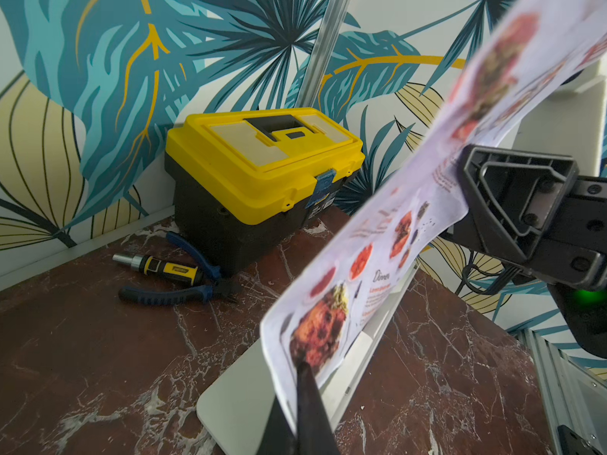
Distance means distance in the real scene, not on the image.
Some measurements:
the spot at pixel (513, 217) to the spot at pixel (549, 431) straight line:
51.7 centimetres
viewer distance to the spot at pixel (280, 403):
7.0 centimetres
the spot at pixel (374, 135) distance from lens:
63.1 centimetres
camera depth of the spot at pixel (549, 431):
44.5 centimetres
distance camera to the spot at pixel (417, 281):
59.2 centimetres
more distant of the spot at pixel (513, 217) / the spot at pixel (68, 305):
the spot at pixel (68, 305)
